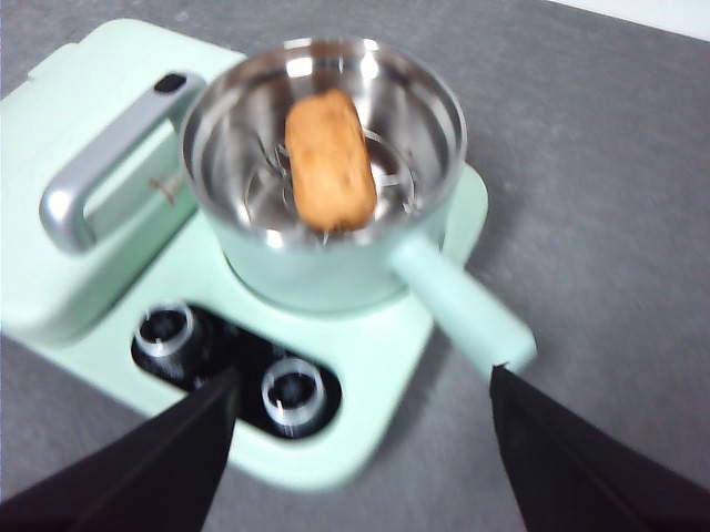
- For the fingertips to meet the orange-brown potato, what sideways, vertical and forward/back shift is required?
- left: 1.9 cm, up: 2.7 cm, forward: 16.8 cm
